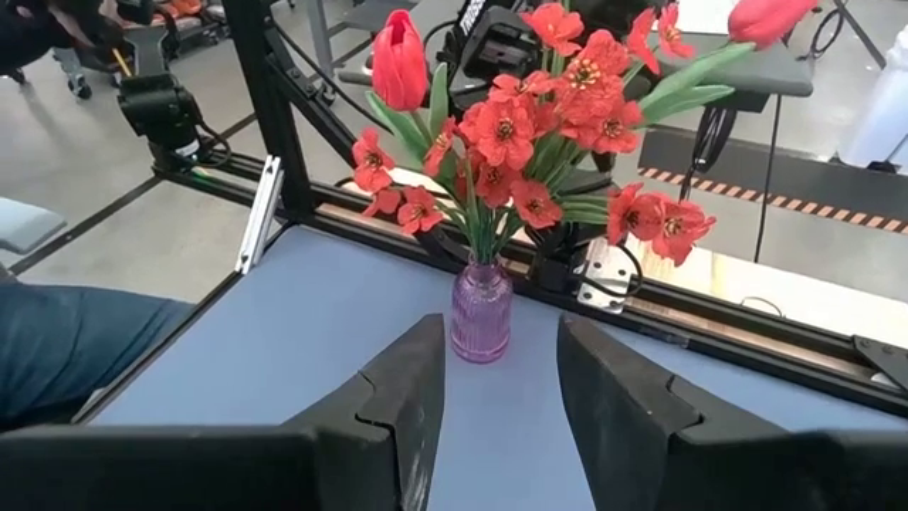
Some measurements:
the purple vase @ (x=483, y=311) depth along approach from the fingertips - 29.4 cm
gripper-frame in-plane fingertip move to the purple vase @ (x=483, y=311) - right: 1.0 cm, then down: 14.5 cm
